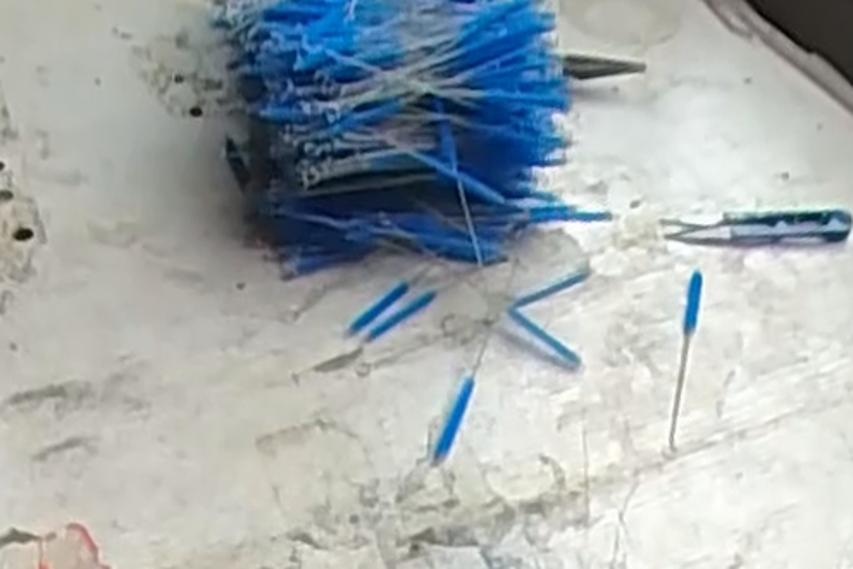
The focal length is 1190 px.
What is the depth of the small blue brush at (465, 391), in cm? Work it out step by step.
Opposite edges: (489, 334), (435, 465)
True span across the line of sight ~ 6.6 cm
Span in the image = sqrt((489 - 435)**2 + (465 - 334)**2) = 142 px
Depth = focal length * true span / span in the image = 1190 * 6.6 / 142 = 55.3 cm
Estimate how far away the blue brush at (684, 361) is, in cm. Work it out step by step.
Opposite edges: (697, 269), (672, 452)
True span across the line of sight ~ 9.1 cm
Span in the image = sqrt((697 - 672)**2 + (452 - 269)**2) = 185 px
Depth = focal length * true span / span in the image = 1190 * 9.1 / 185 = 58.5 cm
